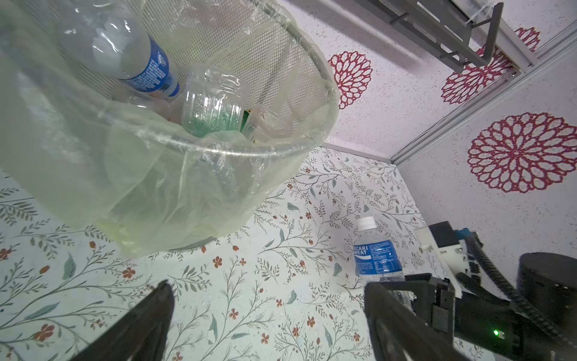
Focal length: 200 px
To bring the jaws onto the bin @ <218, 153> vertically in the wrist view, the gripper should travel 0.048 m up.
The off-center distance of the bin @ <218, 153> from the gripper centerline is 0.031 m to the left.
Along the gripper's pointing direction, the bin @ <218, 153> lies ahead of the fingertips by 0.045 m.
